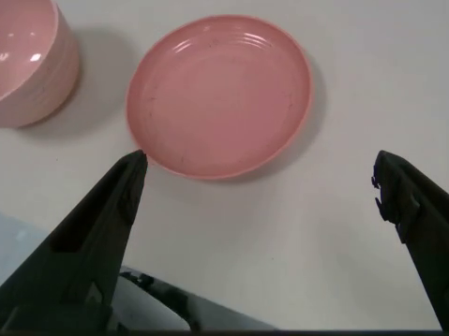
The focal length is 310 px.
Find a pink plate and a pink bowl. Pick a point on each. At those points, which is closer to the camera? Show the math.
Pink plate: pixel (218, 95), depth ≈ 29.0 cm
Pink bowl: pixel (1, 56), depth ≈ 32.3 cm
Depths: 29.0 < 32.3
Closer: pink plate
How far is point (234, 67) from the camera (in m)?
0.294
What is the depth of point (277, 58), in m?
0.277
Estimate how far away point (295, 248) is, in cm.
22.8
